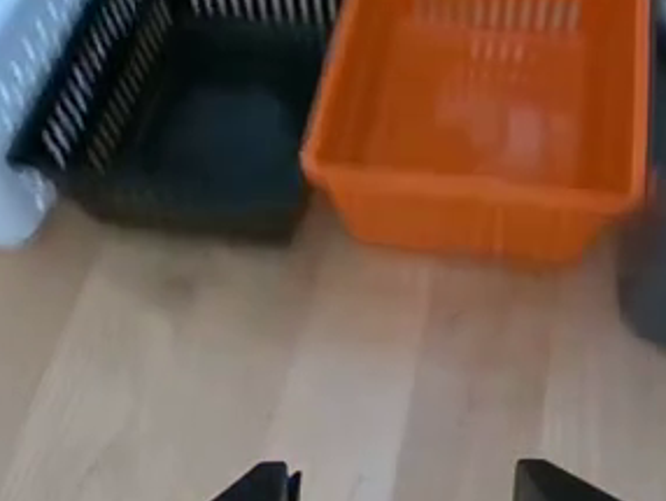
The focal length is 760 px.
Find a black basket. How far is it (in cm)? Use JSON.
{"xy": [164, 129], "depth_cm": 34.3}
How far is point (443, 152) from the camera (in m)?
0.322
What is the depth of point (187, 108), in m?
0.348
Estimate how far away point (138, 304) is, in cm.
30.3
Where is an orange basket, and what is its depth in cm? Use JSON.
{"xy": [473, 157], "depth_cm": 32.0}
